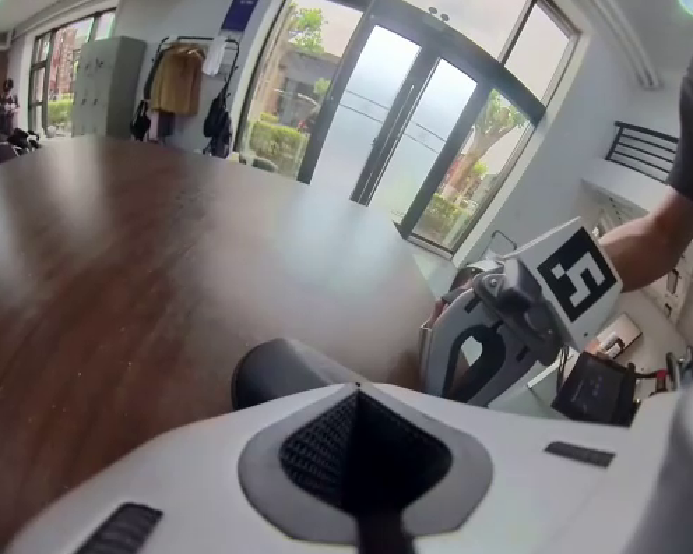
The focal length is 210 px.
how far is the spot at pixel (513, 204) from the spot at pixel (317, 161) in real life 2712 millimeters
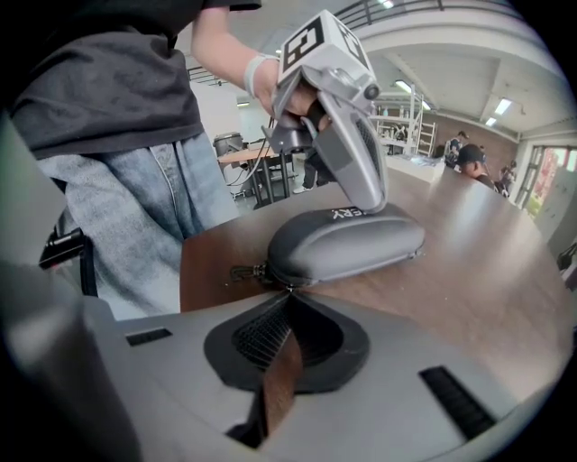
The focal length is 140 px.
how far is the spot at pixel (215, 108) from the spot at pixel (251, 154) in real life 2890 millimeters
